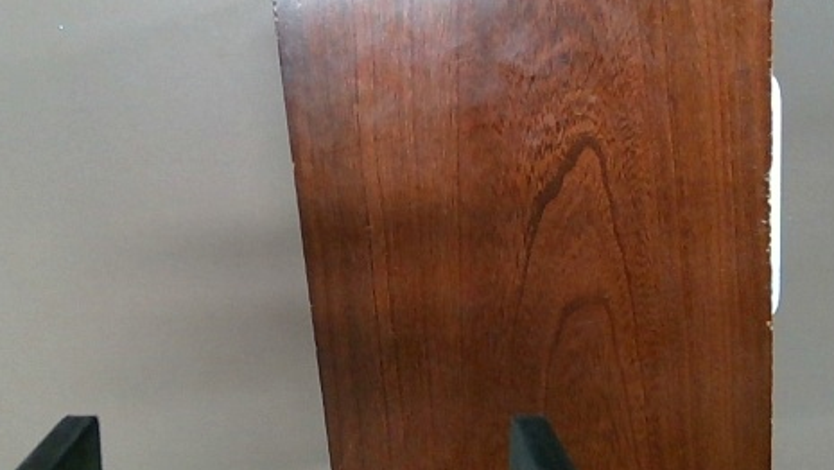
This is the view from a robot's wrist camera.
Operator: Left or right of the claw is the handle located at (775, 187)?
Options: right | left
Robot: right
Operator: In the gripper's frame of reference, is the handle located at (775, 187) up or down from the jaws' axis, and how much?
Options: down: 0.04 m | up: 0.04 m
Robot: up: 0.04 m
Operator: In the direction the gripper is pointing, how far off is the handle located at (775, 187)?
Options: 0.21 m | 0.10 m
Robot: 0.21 m
